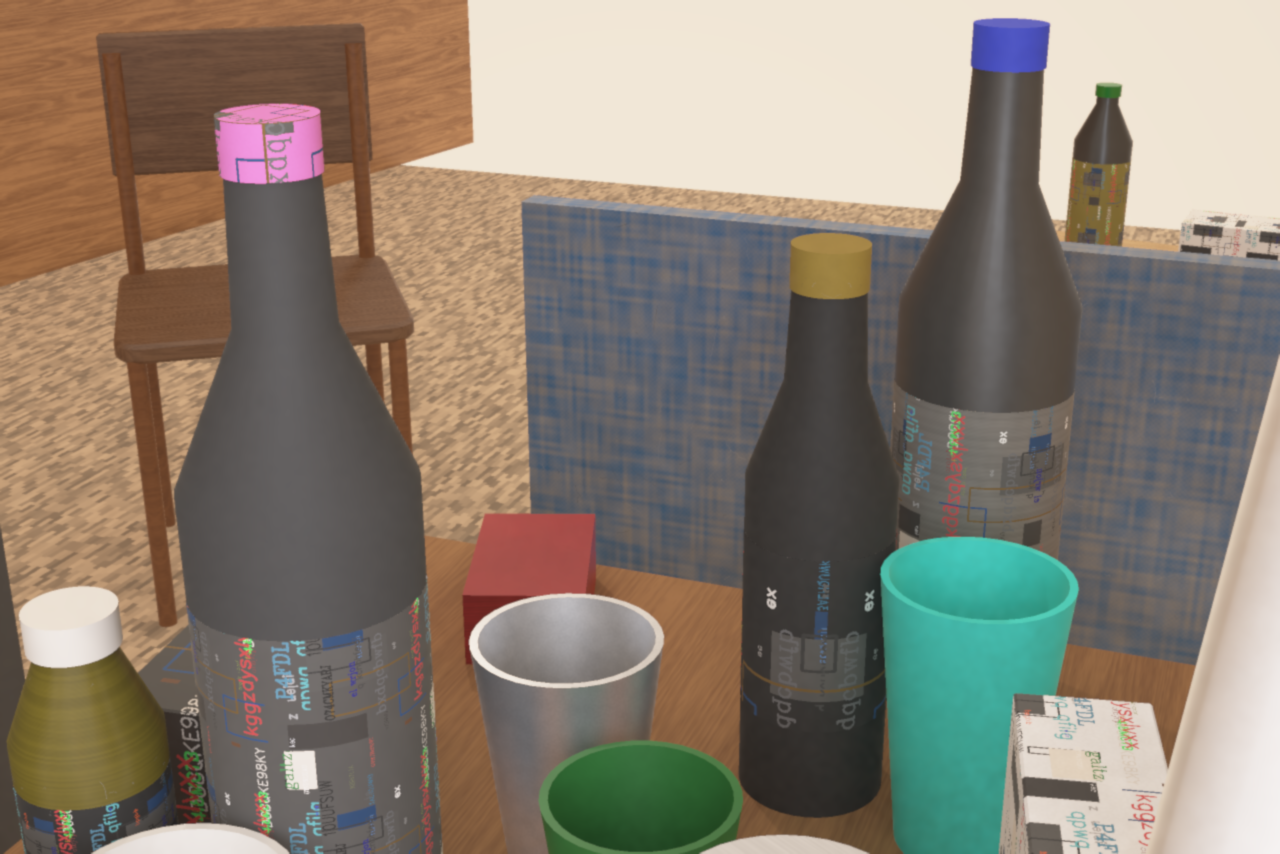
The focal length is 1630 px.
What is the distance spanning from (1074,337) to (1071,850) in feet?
1.043

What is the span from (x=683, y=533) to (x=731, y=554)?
0.115 ft

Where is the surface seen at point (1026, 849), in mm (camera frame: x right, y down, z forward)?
(95, 104, 401)

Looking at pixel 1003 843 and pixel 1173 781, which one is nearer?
pixel 1173 781

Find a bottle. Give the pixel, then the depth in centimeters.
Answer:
[303,537], 47.7 centimeters

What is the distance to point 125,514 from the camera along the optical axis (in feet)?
9.563

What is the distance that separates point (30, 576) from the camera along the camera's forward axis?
2685 millimetres

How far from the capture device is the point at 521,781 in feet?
1.974

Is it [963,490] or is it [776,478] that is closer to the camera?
[776,478]

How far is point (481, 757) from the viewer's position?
70.0cm

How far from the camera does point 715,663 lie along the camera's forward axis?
2.543 feet

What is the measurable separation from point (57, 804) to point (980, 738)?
12.53 inches

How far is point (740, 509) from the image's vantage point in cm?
105.8

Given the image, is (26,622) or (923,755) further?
(923,755)

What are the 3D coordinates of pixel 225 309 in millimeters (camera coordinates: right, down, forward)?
(-640, -181, 2514)

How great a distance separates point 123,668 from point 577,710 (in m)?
0.157

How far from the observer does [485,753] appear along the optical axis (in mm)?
703

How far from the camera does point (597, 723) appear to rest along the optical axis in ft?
1.922
